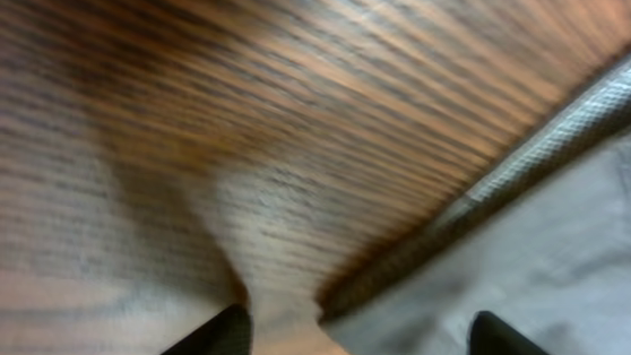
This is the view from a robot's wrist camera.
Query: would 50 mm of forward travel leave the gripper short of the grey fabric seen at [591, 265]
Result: no
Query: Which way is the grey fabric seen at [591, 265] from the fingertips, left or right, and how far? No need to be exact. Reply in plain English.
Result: The lateral shift required before the jaws line up with the grey fabric seen at [591, 265] is 0.08 m right.
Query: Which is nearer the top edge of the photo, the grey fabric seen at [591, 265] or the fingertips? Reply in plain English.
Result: The grey fabric seen at [591, 265] is nearer the top of the photo than the fingertips.
